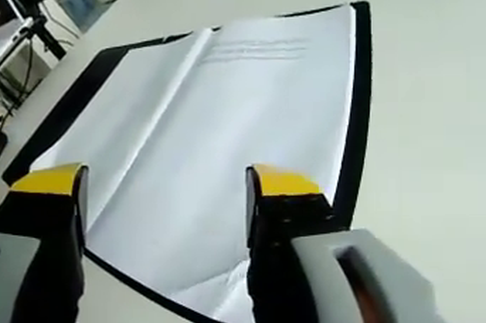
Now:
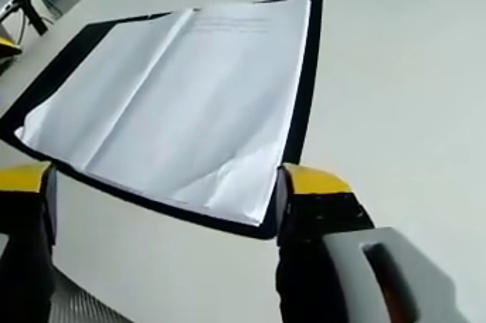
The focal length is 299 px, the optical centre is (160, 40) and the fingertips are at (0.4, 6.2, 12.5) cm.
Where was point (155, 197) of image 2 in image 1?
[163, 292]
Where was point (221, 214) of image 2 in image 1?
out of view
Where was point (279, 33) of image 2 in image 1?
[320, 54]
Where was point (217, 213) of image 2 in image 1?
[232, 322]
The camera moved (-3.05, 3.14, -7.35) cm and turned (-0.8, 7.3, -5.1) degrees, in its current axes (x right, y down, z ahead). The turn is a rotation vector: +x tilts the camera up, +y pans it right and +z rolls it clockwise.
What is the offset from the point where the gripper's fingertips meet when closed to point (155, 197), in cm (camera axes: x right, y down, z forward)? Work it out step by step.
Same point in image 1: (163, 292)
Lens distortion: too large to triangulate
Depth by eye ≈ 22.8 cm
Right of the camera ≈ -0.5 cm
Down from the camera ≈ 13.3 cm
From the fingertips = (right, down, depth) − fingertips = (-0.5, 13.3, 22.8) − (0.4, 6.2, 12.5) = (-0.9, 7.1, 10.3) cm
Between the fingers? no
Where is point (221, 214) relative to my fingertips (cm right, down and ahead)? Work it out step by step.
Same point in image 1: out of view, so can't triangulate
Depth by eye ≈ 19.2 cm
Right of the camera ≈ 4.5 cm
Down from the camera ≈ 12.9 cm
From the fingertips = (right, down, depth) − fingertips = (4.5, 12.9, 19.2) − (0.4, 6.2, 12.5) = (4.1, 6.7, 6.7) cm
Between the fingers? no
